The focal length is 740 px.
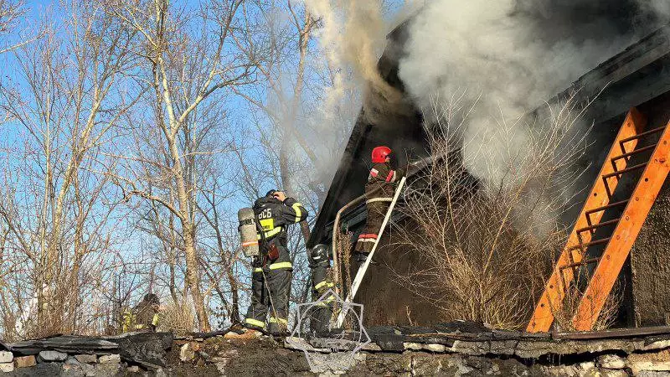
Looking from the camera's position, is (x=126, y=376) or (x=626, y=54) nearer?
(x=126, y=376)

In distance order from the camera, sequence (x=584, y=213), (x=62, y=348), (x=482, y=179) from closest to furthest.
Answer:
(x=62, y=348)
(x=584, y=213)
(x=482, y=179)

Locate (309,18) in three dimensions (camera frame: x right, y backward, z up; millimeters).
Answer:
(-645, -18750, 4285)

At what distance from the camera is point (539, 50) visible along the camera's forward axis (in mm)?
8867

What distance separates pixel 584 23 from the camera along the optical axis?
8.67 meters

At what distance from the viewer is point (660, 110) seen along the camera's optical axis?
6855 mm

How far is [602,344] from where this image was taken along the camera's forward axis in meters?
5.43

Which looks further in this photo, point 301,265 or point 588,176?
point 301,265

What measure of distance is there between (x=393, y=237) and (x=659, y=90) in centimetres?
453

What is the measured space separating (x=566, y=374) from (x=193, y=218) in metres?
11.3

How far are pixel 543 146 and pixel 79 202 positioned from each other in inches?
364

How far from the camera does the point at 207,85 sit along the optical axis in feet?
48.9

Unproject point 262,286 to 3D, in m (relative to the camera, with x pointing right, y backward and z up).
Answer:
(-0.80, -8.17, -1.08)

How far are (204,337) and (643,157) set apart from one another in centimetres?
433

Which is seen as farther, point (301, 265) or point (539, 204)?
point (301, 265)

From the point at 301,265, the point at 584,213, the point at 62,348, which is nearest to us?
the point at 62,348

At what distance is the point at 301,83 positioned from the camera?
1933 centimetres

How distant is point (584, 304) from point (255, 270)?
3.60 m

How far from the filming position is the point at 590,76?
730cm

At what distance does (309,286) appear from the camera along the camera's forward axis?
1427 cm

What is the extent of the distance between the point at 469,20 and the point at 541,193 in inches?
120

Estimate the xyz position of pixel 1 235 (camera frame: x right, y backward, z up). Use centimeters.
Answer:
(-589, -1309, -83)

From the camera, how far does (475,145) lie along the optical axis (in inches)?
332
